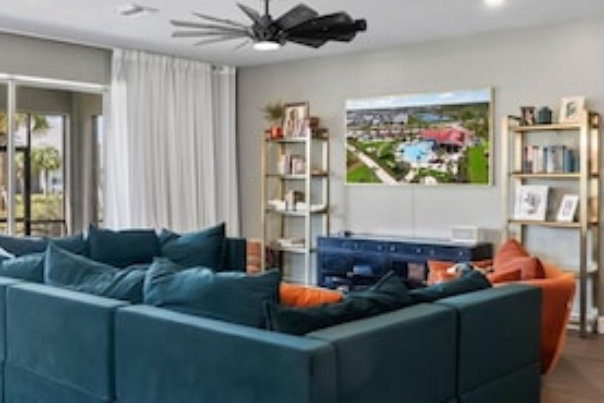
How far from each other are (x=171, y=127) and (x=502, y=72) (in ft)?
11.3

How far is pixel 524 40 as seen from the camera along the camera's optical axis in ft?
22.1

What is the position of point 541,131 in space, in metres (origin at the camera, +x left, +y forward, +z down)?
(-2.08, 6.63, -0.62)

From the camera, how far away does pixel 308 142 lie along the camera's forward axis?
307 inches

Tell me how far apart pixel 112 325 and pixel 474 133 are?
15.9 feet

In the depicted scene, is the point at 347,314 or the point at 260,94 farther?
the point at 260,94

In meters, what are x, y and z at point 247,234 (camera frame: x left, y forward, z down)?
(0.69, 8.82, 0.40)

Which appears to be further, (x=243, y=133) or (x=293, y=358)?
(x=243, y=133)

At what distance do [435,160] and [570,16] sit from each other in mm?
1747

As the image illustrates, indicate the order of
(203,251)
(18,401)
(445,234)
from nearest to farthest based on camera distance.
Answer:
(18,401)
(203,251)
(445,234)

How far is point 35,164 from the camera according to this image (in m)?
6.81

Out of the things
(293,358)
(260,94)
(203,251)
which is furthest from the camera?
(260,94)

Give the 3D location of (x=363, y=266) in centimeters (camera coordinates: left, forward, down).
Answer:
(-58, 728, 65)

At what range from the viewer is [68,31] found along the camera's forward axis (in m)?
6.46

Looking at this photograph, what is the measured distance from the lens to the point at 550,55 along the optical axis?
21.7ft

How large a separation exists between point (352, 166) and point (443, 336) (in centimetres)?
486

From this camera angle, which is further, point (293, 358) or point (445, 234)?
point (445, 234)

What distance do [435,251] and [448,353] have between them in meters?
3.68

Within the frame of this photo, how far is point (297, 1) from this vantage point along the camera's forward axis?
532cm

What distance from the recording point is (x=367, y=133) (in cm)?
769

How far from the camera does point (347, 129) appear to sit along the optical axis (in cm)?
783

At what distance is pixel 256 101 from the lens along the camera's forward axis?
8642mm

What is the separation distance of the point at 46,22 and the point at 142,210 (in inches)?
88.3
